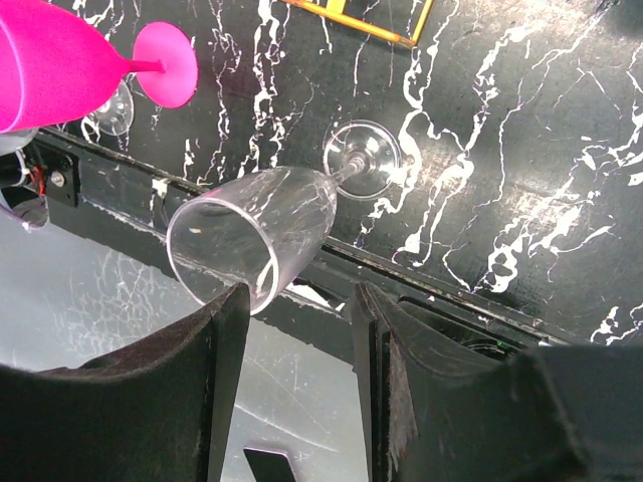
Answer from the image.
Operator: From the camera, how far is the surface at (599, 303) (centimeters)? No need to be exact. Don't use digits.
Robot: thirty-one centimetres
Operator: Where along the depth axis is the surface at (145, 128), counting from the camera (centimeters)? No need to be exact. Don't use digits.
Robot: forty-one centimetres
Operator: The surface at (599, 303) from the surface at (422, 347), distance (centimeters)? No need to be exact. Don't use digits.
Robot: thirty centimetres
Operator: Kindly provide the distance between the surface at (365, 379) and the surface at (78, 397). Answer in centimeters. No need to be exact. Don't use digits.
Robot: nine centimetres
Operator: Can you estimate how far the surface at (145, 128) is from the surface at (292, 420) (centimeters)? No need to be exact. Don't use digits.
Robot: thirty-nine centimetres
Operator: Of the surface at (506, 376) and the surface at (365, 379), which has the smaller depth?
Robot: the surface at (506, 376)
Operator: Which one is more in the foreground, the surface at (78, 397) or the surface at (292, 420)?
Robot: the surface at (78, 397)
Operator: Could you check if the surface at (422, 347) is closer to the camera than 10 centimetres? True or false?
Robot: true
